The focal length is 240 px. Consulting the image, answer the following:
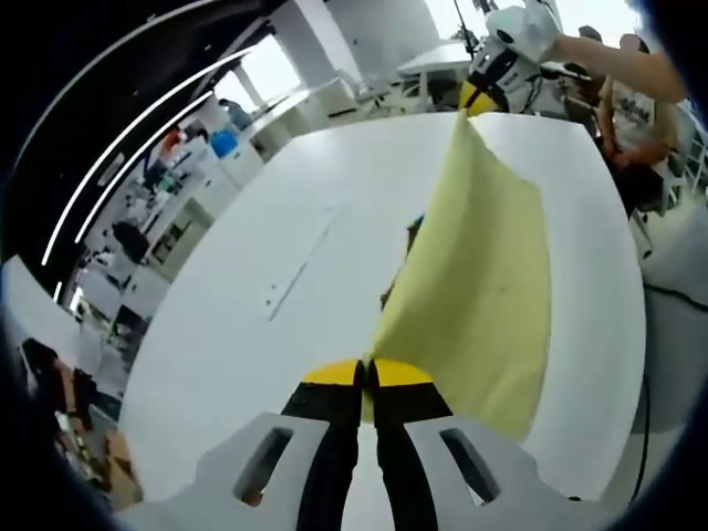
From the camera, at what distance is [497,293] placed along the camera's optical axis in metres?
0.238

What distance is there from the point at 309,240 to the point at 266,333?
196 millimetres

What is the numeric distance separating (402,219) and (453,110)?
7.274 feet

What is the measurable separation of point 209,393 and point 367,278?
1.225ft

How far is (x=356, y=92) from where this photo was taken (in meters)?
2.722

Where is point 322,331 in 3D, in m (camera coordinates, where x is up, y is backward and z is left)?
(-0.099, -0.321, 0.059)

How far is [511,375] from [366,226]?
0.325 m

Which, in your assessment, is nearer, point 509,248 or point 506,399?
point 506,399

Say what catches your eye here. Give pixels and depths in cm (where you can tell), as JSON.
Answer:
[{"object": "white table", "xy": [277, 221], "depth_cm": 55.1}, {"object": "pale yellow garment", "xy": [481, 277]}]

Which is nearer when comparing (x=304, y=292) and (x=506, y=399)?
(x=506, y=399)

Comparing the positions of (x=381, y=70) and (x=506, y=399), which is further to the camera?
(x=381, y=70)

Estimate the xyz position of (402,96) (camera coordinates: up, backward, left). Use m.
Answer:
(2.023, -2.347, -0.472)

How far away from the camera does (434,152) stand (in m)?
0.478

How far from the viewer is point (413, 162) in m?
0.482

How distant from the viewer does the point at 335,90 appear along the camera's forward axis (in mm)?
2599

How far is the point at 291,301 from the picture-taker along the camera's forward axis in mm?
378

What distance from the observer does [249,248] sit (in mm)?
533

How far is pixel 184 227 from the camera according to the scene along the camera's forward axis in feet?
11.412
